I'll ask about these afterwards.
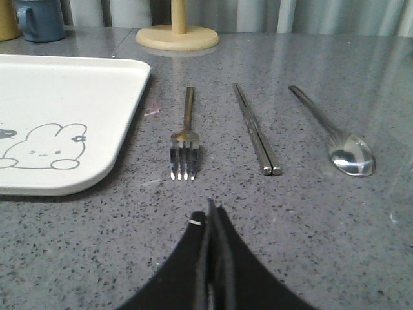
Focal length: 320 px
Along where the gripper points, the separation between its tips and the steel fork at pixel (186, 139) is 15.6cm.
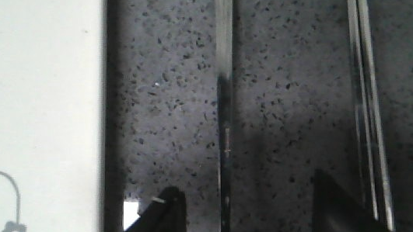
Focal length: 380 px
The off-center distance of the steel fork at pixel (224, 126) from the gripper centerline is 1.2cm left.
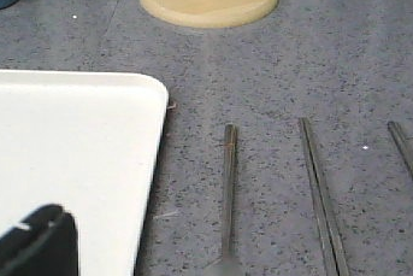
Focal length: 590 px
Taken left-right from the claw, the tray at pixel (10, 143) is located 18.4cm left.
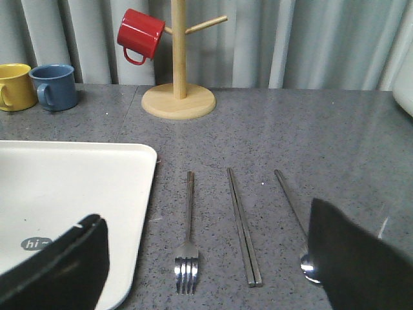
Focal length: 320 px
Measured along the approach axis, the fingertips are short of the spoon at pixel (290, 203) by 26.2cm.
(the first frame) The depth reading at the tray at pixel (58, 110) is 32.0cm.
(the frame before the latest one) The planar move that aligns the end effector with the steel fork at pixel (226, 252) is 2.3cm left and 15.0cm down.
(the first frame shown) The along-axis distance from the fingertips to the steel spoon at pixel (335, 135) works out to 18.4cm.
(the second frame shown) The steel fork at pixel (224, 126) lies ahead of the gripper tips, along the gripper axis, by 5.8cm.
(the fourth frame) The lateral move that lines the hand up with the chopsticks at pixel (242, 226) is 4.0cm right.
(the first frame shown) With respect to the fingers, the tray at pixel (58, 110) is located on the left.
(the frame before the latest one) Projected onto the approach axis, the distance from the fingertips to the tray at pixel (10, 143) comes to 28.8cm.
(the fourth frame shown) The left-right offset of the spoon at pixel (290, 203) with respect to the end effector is 10.6cm right.
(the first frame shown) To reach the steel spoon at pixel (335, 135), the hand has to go right.
